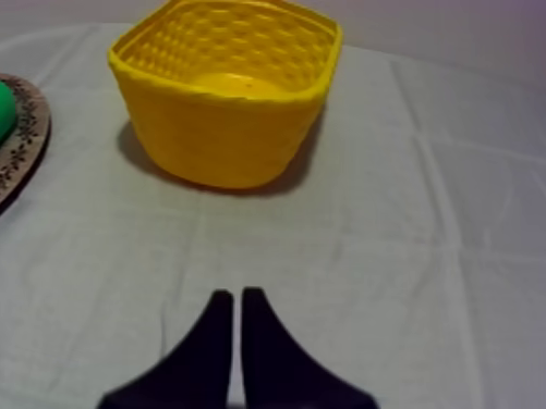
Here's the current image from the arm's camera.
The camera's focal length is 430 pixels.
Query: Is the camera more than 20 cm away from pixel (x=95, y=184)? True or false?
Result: True.
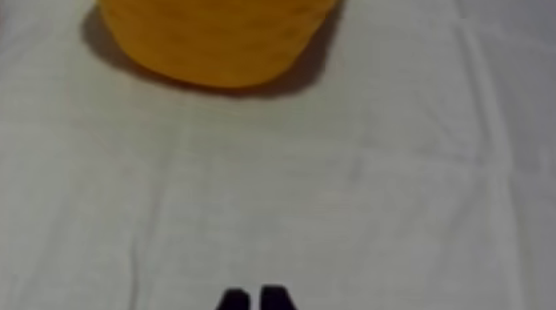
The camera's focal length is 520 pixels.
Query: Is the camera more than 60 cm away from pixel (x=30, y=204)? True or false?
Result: False.
